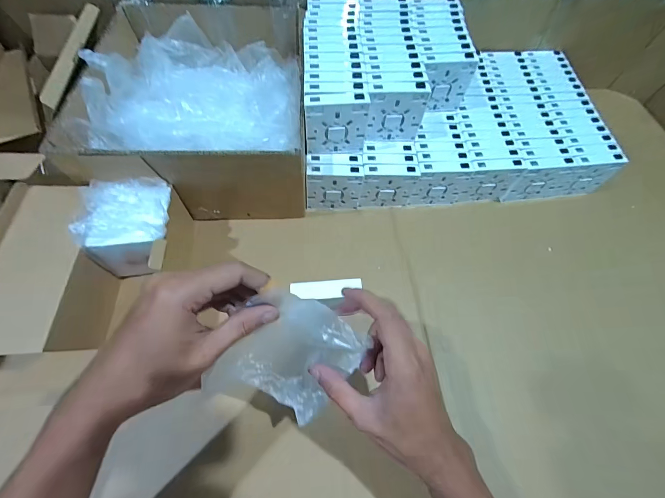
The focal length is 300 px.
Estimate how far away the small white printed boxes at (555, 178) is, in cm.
51.9
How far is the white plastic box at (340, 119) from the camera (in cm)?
43.3
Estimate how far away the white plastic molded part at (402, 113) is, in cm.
45.1
